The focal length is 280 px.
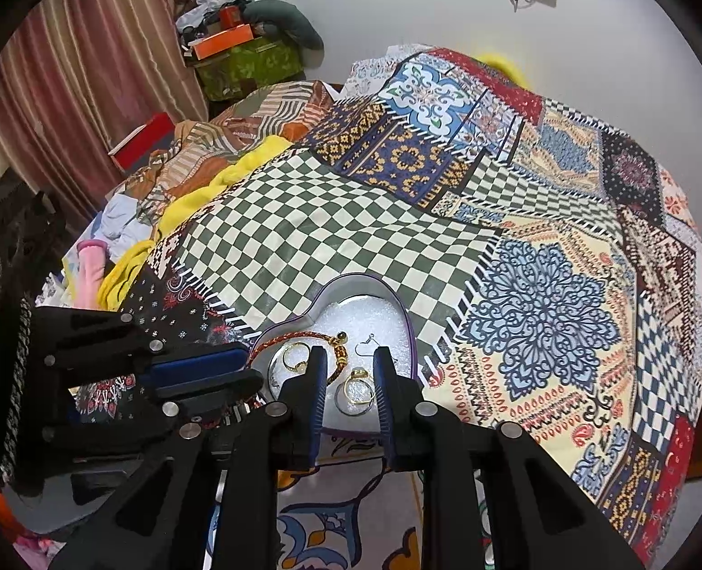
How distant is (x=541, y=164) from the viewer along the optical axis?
32.9 cm

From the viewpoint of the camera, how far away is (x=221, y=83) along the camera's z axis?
107.8 cm

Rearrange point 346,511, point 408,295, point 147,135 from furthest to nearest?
point 147,135
point 408,295
point 346,511

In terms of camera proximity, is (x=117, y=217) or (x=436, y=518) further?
(x=117, y=217)

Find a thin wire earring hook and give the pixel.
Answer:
(369,339)

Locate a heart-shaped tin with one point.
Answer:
(392, 297)

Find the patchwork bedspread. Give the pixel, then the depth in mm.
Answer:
(354, 223), 251 mm

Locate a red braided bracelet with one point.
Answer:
[300,336]

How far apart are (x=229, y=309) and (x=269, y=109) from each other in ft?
2.730

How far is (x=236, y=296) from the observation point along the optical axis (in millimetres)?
216

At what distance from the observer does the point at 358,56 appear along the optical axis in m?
1.072

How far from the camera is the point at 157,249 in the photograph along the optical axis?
286 mm

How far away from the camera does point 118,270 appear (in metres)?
0.425

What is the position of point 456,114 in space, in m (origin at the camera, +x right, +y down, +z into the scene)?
(0.152, -0.244, 0.328)

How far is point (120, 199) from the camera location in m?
0.555

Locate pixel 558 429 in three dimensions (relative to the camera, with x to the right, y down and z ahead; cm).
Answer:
(12.2, 8.4, 11.4)

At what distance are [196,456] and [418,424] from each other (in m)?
0.063

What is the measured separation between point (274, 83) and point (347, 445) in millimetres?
1604

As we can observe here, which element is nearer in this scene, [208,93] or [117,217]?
[117,217]

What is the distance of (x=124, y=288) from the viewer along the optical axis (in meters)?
0.423

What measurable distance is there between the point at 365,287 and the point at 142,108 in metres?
1.785
